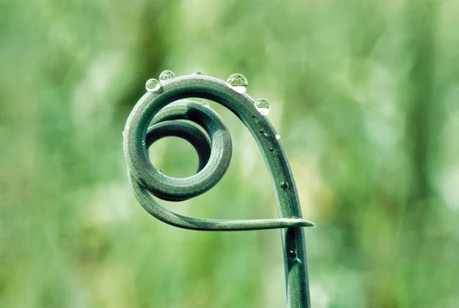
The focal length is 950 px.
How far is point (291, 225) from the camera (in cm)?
11.0
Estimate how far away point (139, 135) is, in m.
0.112
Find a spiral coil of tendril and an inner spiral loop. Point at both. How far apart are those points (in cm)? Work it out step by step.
Spiral coil of tendril: pixel (213, 161), depth ≈ 11.6 cm
Inner spiral loop: pixel (200, 143), depth ≈ 12.2 cm
Offset across the image ≈ 0.3 cm
Depth offset = 12.2 − 11.6 = 0.6 cm
Total distance = √(offset across the image² + depth offset²) = √(0.3² + 0.6²) = 0.7 cm
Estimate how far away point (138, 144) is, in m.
0.112
